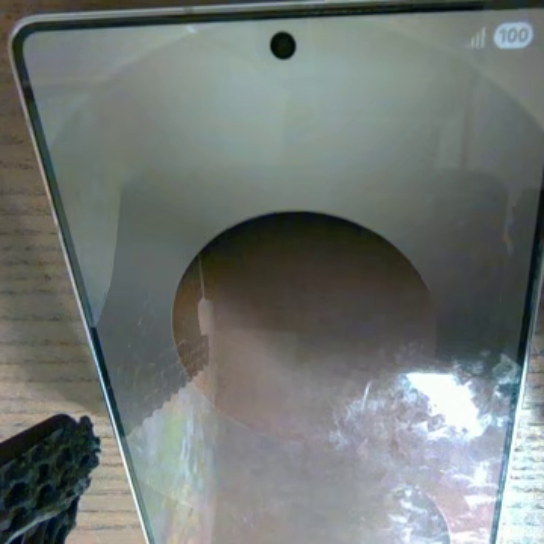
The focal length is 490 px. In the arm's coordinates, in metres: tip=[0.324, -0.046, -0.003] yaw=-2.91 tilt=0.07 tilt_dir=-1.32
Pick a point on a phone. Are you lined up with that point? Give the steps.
Phone: at (299, 150)
Going straight down, the gripper lands at: (324, 430)
Offset right in the image ~ -0.004 m
Offset up in the image ~ 0.056 m
Image right, in the arm's axes = (cos(yaw), sin(yaw)) = (cos(-2.91), sin(-2.91)) = (-0.973, -0.230)
Image up, in the arm's axes = (-sin(yaw), cos(yaw)) = (0.230, -0.973)
Move = offset right * image right + offset up * image up = -0.004 * (-0.973, -0.230) + 0.056 * (0.230, -0.973) = (0.017, -0.054) m
Goal = tip + move = (0.324, -0.046) + (0.017, -0.054) = (0.341, -0.100) m
Length of the move = sqrt(0.017**2 + (-0.054)**2) = 0.057 m
Lined up (within 0.02 m)? 0.057 >= 0.02, so no
